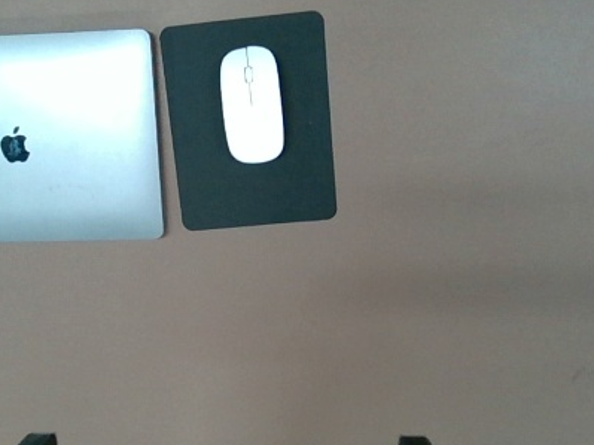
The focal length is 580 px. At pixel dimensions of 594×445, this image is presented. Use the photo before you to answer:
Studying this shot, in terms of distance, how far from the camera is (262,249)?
61.8cm

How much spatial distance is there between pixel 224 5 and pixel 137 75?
0.110m

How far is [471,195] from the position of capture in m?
0.612

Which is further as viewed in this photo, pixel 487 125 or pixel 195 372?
pixel 195 372

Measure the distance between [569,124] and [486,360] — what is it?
264 mm

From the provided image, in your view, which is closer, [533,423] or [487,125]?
[487,125]

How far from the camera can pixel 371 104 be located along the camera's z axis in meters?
0.593

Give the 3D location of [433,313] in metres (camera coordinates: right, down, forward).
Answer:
(0.148, 0.099, 0.634)

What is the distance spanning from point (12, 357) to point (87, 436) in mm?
126

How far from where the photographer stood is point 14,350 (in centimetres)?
63.2

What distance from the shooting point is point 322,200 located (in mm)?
609

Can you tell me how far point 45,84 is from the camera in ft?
1.889

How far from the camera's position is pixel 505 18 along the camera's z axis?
1.907 ft

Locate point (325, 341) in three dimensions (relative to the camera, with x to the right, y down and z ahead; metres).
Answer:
(0.031, 0.132, 0.637)

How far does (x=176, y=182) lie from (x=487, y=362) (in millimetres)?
394

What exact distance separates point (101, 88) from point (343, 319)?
35.0 centimetres

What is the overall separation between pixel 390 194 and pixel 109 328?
13.42 inches

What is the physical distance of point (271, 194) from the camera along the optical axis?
1.993ft

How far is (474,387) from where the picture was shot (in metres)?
0.650

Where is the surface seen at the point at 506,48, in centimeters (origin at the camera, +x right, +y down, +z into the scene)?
(20.6, -17.1, 58.6)

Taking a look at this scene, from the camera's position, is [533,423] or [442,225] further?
[533,423]
